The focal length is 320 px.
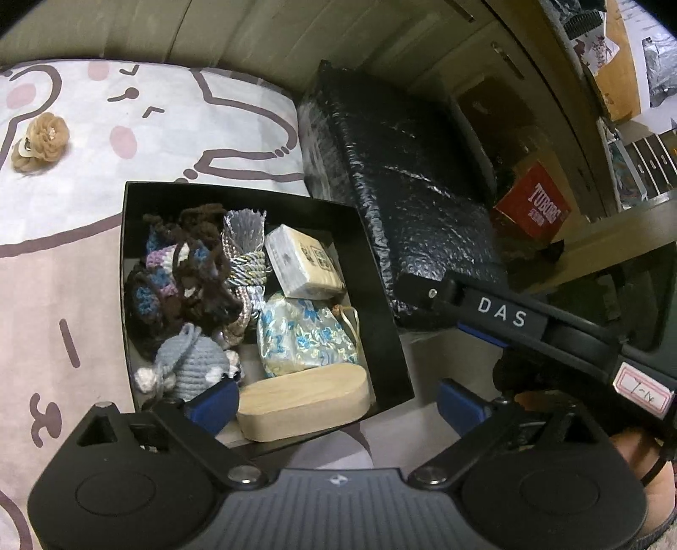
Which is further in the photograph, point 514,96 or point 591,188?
point 591,188

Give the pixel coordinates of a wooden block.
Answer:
(303, 402)

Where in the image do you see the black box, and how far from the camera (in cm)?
(381, 296), 26.1 cm

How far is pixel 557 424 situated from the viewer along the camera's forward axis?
7.3cm

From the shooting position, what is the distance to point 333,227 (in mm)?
297

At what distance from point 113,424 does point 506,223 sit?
55.6 cm

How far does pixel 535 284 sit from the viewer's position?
0.783 meters

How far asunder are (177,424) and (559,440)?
108 mm

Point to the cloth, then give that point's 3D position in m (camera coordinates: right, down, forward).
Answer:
(161, 140), at (-0.174, -0.166, 0.244)

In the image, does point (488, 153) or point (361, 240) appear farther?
point (488, 153)

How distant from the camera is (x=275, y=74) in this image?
0.345m

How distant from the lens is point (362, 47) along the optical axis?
321 millimetres

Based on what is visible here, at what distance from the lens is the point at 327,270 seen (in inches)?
10.34

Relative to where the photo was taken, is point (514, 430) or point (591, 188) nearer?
point (514, 430)

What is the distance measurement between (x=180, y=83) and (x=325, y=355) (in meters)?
0.348

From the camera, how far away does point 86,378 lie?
0.161m

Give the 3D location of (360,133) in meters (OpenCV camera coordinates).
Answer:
(0.025, -0.187, 0.301)

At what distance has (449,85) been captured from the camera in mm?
402

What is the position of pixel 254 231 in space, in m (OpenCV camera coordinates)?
(-0.061, -0.056, 0.222)

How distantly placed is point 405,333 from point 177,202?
220 millimetres
